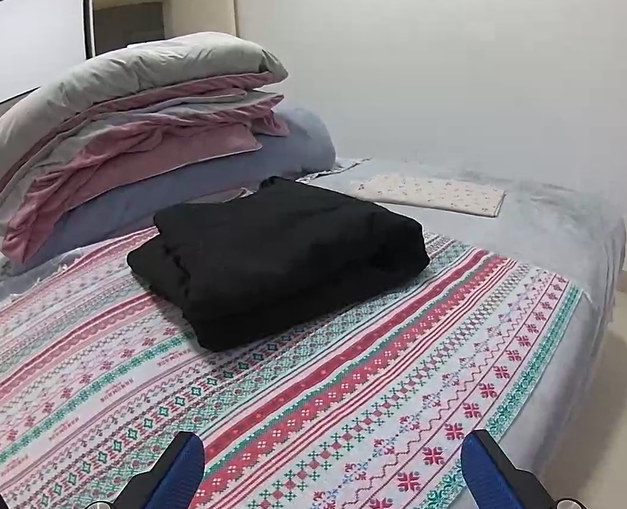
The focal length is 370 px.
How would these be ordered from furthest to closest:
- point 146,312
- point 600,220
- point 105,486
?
1. point 600,220
2. point 146,312
3. point 105,486

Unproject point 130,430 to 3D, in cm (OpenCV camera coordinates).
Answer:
(-17.6, 15.5, 28.3)

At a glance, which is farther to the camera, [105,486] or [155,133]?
[155,133]

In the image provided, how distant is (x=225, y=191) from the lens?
917 millimetres

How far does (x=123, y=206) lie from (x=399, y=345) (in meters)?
0.687

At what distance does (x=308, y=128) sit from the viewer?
3.272 feet

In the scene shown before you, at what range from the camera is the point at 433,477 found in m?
0.229

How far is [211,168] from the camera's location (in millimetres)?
885

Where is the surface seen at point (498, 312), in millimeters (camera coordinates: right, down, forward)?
(224, 63, 401)

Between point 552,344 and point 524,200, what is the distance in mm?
491

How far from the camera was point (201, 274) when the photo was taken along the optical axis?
0.361 meters

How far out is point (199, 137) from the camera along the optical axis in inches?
33.41

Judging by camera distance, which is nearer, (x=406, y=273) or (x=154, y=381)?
(x=154, y=381)

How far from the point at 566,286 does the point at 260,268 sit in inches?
16.50

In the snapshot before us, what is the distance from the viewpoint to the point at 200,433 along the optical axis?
28.3 centimetres

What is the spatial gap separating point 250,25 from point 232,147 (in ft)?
5.128

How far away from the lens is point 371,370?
1.117 feet

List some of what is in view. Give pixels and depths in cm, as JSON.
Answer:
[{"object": "folded garment", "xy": [282, 259], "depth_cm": 37.6}, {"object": "bed", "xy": [559, 214], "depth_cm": 65.7}, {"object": "patterned spread", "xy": [320, 452], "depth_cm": 25.9}]
